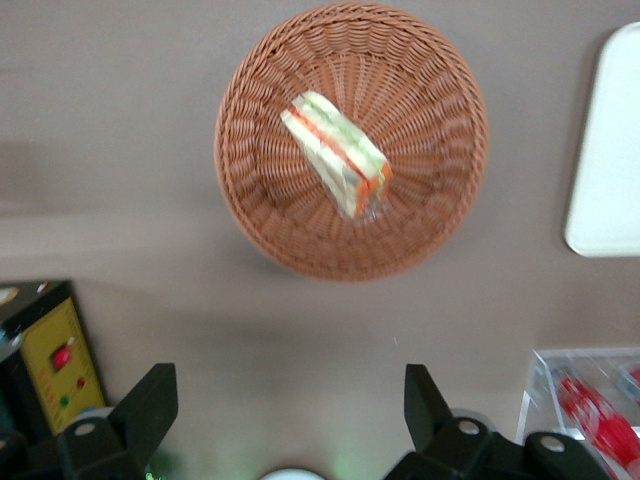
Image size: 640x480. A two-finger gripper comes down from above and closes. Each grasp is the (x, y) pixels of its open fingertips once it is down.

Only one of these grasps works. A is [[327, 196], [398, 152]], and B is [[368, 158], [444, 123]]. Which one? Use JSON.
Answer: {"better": "A", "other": "finger_hits_object"}

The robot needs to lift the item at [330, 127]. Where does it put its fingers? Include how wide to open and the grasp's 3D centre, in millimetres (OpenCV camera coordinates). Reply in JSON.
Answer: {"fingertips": [[322, 185], [384, 135]], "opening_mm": 78, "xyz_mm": [30, -83, 385]}

